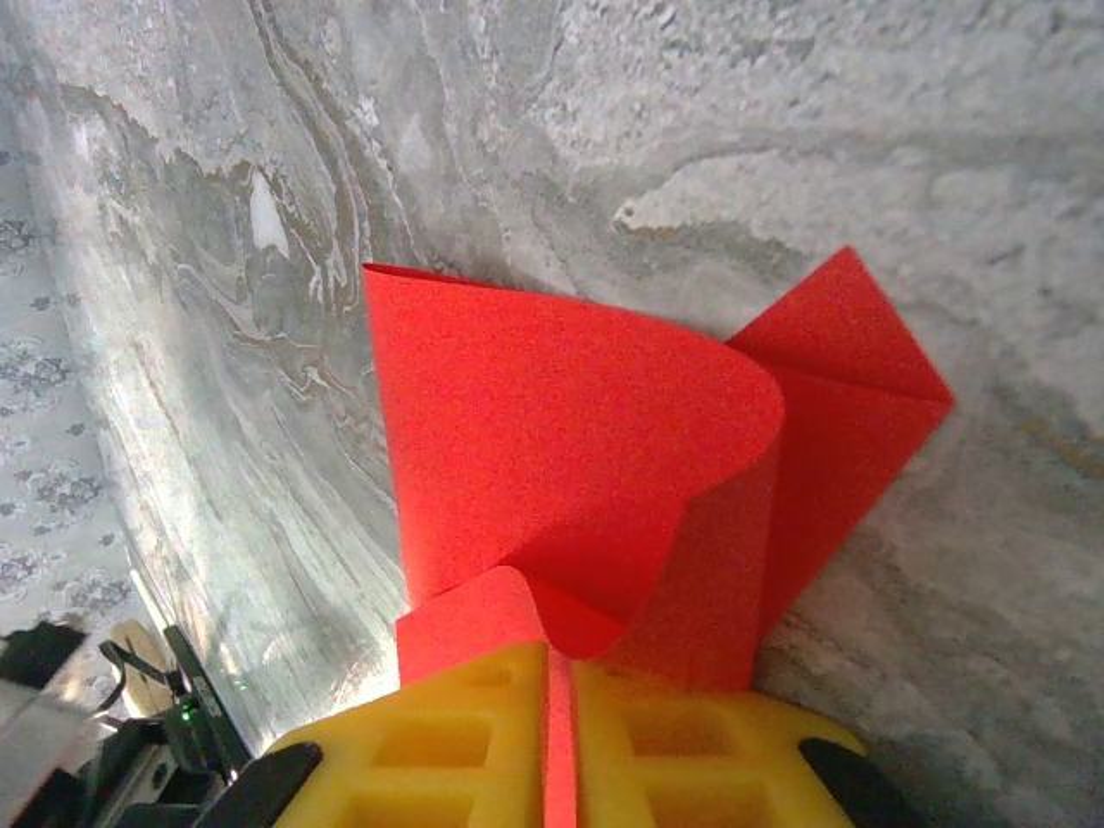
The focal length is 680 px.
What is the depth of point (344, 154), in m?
0.115
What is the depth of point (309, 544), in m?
0.186
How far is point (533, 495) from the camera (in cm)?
9.2
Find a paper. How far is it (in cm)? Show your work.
Location: (627, 483)
Edge pixels: (657, 319), (669, 677)
Apparent size = sqrt((669 - 657)^2 + (677 - 319)^2) = 358 px
Physical size: about 3.9 cm
Distance from the camera = focal length * physical size / apparent size = 680 * 3.9 / 358 = 7.4 cm
